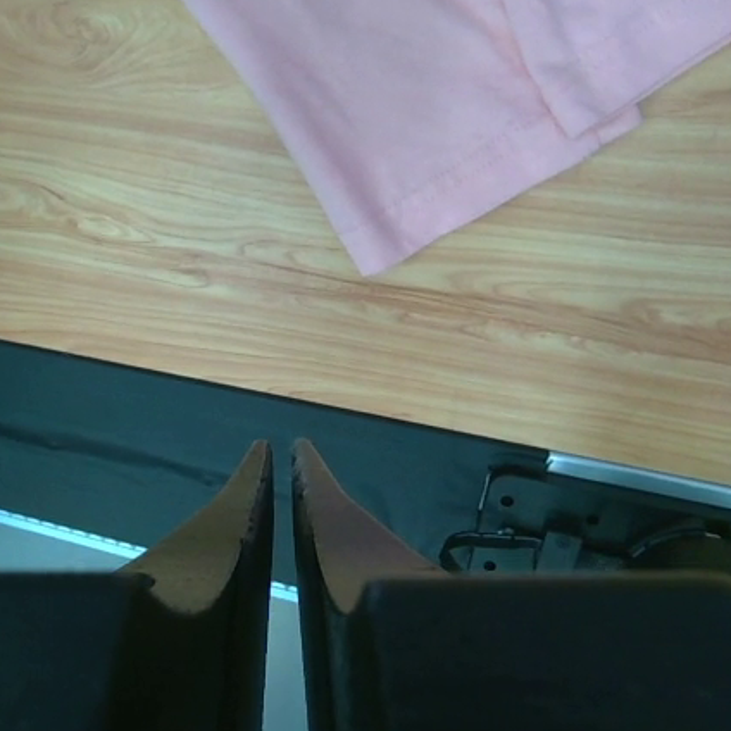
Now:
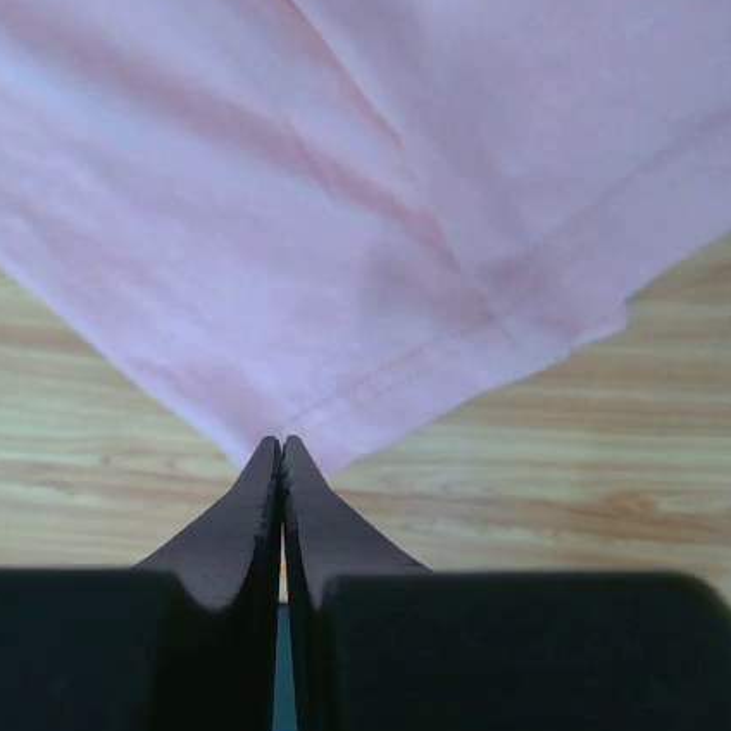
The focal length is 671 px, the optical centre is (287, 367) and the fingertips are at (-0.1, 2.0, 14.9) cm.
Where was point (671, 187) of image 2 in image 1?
[670, 17]
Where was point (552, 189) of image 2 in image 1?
[590, 13]
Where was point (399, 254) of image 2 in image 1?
[485, 64]
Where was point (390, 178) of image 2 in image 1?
[486, 3]
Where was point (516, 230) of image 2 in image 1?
[565, 43]
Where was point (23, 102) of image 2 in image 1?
out of view
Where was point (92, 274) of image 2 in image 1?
[279, 69]
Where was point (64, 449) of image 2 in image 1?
[212, 237]
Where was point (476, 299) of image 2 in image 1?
[535, 96]
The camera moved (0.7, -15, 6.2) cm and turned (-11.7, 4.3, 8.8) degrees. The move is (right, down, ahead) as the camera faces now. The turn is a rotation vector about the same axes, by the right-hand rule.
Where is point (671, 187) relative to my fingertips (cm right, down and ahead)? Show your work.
Match in image 1: (670, 17)
Lens distortion: small
Corrected for the turn = (670, 17) rotated by (11.7, -4.3, -8.8) degrees = (583, -222)
Disparity in y = -222 - 187 = -409 px
Pixels from centre = -222 - 367 = -589 px
Depth = (focal length * move down - pixels from centre * move ahead) / disparity = (671 * (-15) - (-589) * 6.2) / (-409) = (-10065 - (-3651.8)) / (-409) = -6413.2 / (-409) = 15.7 cm
Right of the camera: about 9.1 cm
Down from the camera: about -4.3 cm
From the fingertips = (right, down, depth) - fingertips = (9.1, -4.3, 15.7) - (-0.1, 2.0, 14.9) = (9.2, -6.3, 0.8) cm
Between the fingers? no
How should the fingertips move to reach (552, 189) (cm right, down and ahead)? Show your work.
Match in image 1: (590, 13)
Lens distortion: small
Corrected for the turn = (590, 13) rotated by (11.7, -4.3, -8.8) degrees = (497, -218)
Disparity in y = -218 - 189 = -407 px
Pixels from centre = -218 - 367 = -585 px
Depth = (focal length * move down - pixels from centre * move ahead) / disparity = (671 * (-15) - (-585) * 6.2) / (-407) = (-10065 - (-3627)) / (-407) = -6438 / (-407) = 15.8 cm
Right of the camera = (x - centre x) * depth / focal length = (552 - 287) * 15.8 / 671 = 6.2 cm
Down from the camera = (y - centre y) * depth / focal length = (189 - 367) * 15.8 / 671 = -4.2 cm
From the fingertips = (right, down, depth) - fingertips = (6.2, -4.2, 15.8) - (-0.1, 2.0, 14.9) = (6.3, -6.2, 0.9) cm
Between the fingers? no
